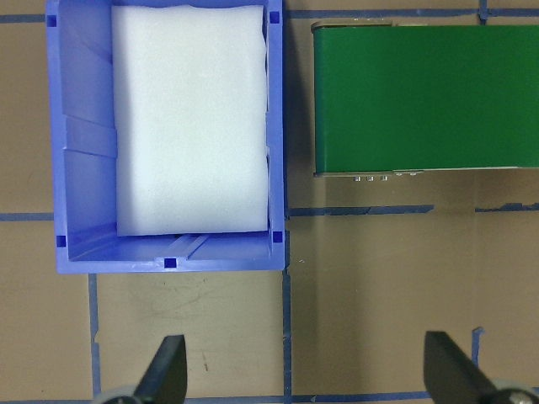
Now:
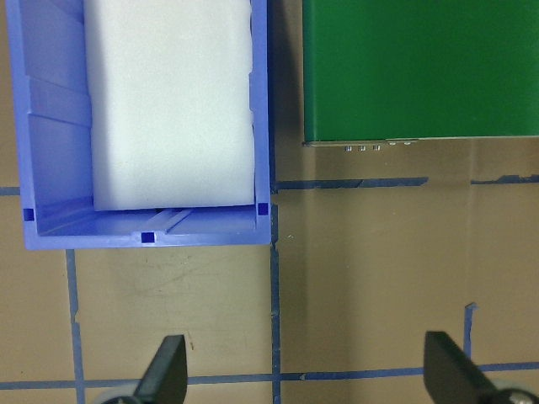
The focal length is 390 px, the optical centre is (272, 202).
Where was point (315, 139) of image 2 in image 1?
[325, 170]
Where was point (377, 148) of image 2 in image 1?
[385, 178]
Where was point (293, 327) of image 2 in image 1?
[304, 350]
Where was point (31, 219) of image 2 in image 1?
[63, 245]
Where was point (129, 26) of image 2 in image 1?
[153, 66]
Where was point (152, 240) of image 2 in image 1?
[174, 265]
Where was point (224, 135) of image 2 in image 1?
[240, 165]
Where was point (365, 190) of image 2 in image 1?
[374, 217]
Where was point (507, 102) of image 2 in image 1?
[507, 136]
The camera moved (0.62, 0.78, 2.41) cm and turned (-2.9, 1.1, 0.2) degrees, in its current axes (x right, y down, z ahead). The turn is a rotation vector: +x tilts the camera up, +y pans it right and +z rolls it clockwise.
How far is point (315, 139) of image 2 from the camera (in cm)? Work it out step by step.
Match in image 1: (325, 170)
Lens distortion: small
Corrected for the turn = (325, 170) rotated by (2.9, -1.1, -0.2) degrees = (318, 150)
Disparity in y = 150 − 139 = 11 px
Pixels from centre = 150 − 202 = -52 px
Depth = (focal length × move down − pixels from centre × move ahead) ÷ disparity = (390 × 0.78 − (-52) × 2.41) ÷ 11 = (304.2 − (-125.32)) ÷ 11 = 429.52 ÷ 11 = 39.0 cm
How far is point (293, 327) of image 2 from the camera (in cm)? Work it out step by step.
Match in image 1: (304, 350)
Lens distortion: small
Corrected for the turn = (304, 350) rotated by (2.9, -1.1, -0.2) degrees = (296, 328)
Disparity in x = 296 − 293 = 3 px, too small to triangulate
Depth ≈ 47.7 cm
